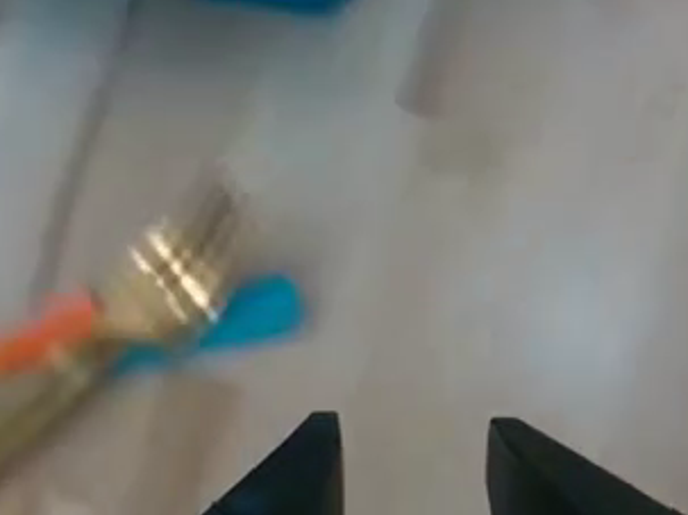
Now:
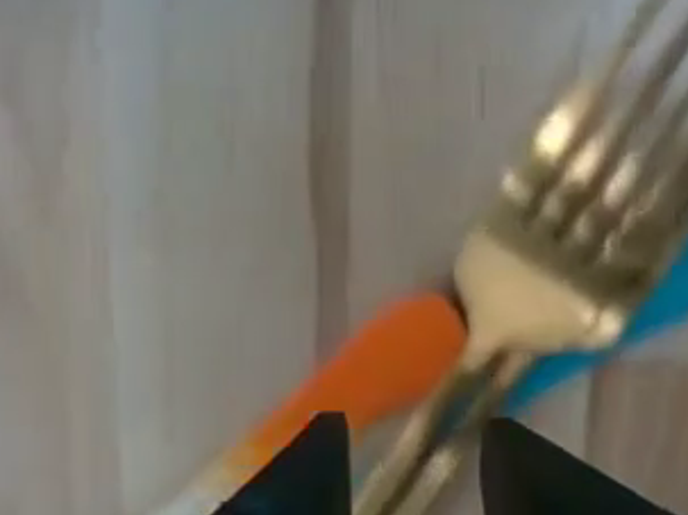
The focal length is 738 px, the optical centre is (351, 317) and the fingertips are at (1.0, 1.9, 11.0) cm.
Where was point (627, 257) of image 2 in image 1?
[193, 302]
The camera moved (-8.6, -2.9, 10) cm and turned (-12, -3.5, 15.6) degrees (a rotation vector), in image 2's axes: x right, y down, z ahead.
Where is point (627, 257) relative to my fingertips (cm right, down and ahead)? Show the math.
Same point in image 1: (193, 302)
Lens distortion: small
With the camera's turn undone = (193, 302) rotated by (12, 3.5, -15.6) degrees = (217, 185)
Parallax in x = 217 − 627 = -410 px
Pixels from centre = 217 − 351 = -134 px
Depth = (focal length × move right − pixels from centre × move ahead) ÷ parallax = (738 × (-8.6) − (-134) × 10) ÷ (-410) = (-6346.8 − (-1340)) ÷ (-410) = -5006.8 ÷ (-410) = 12.2 cm
Right of the camera = (x − centre x) × depth ÷ focal length = (627 − 351) × 12.2 ÷ 738 = 4.6 cm
Down from the camera = (y − centre y) × depth ÷ focal length = (257 − 317) × 12.2 ÷ 738 = -1.0 cm
From the fingertips = (right, down, depth) − fingertips = (4.6, -1.0, 12.2) − (1.0, 1.9, 11.0) = (3.6, -2.9, 1.2) cm
Between the fingers? no
